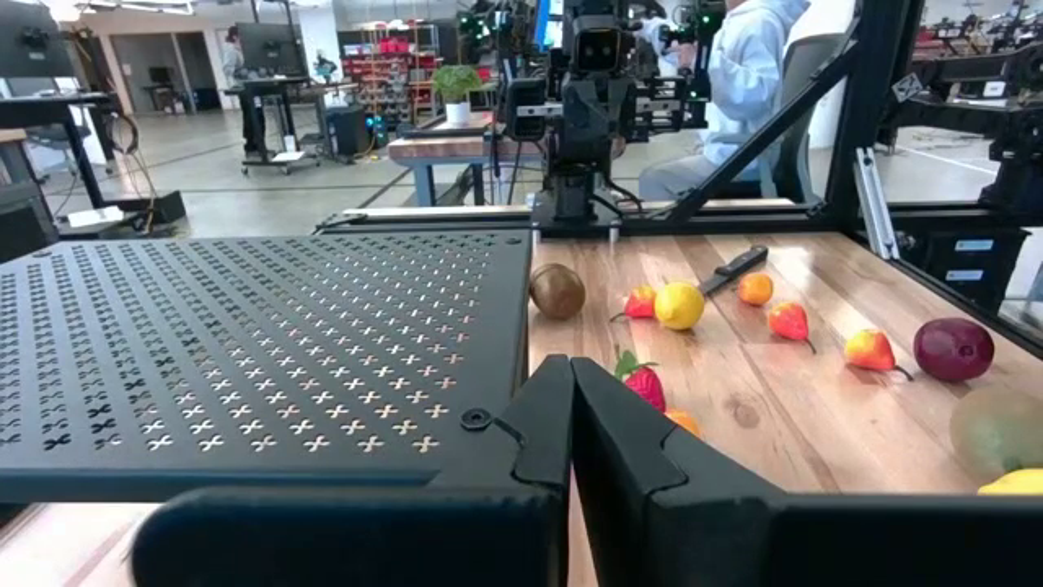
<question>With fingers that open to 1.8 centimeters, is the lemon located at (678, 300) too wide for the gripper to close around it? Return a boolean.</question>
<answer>True</answer>
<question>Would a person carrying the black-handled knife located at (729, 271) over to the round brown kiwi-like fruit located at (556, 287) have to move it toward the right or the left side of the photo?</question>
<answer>Left.</answer>
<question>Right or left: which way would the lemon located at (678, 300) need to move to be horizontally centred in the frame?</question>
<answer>Left.</answer>
